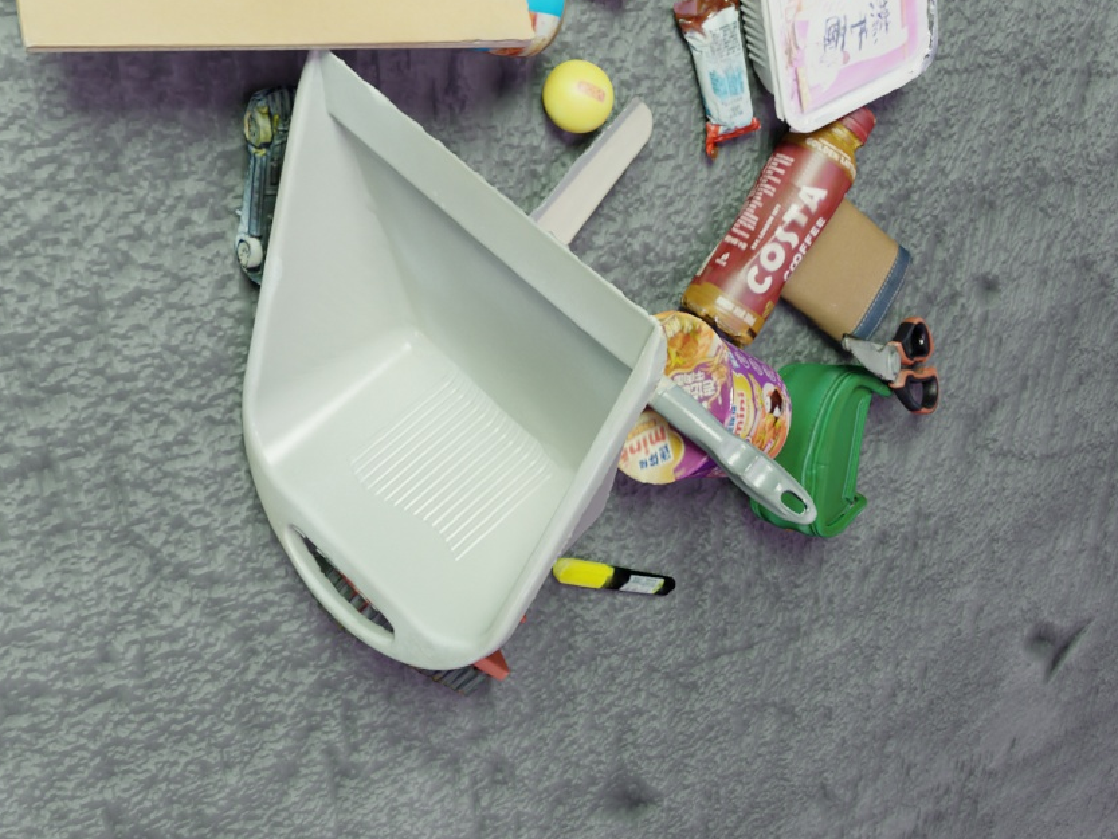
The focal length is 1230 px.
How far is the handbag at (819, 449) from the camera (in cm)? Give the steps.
Edges: (841, 365), (805, 534)
Physical span across the line of sight ≈ 13.1 cm
Span in pixels = √((841 − 805)² + (534 − 365)²) = 173 px
Distance = focal length × physical span ÷ span in pixels = 1230 × 13.1 ÷ 173 = 93.1 cm
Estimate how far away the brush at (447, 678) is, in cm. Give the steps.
Edges: (321, 570), (509, 671)
Physical span across the line of sight ≈ 13.3 cm
Span in pixels = √((509 − 321)² + (671 − 570)²) = 213 px
Distance = focal length × physical span ÷ span in pixels = 1230 × 13.3 ÷ 213 = 76.8 cm
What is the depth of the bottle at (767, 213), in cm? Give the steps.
Edges: (862, 107), (719, 331)
Physical span across the line of sight ≈ 17.8 cm
Span in pixels = √((862 − 719)² + (331 − 107)²) = 266 px
Distance = focal length × physical span ÷ span in pixels = 1230 × 17.8 ÷ 266 = 82.3 cm
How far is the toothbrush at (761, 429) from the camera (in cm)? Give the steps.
Edges: (720, 341), (776, 522)
Physical span across the line of sight ≈ 14.5 cm
Span in pixels = √((776 − 720)² + (522 − 341)²) = 189 px
Distance = focal length × physical span ÷ span in pixels = 1230 × 14.5 ÷ 189 = 94.4 cm
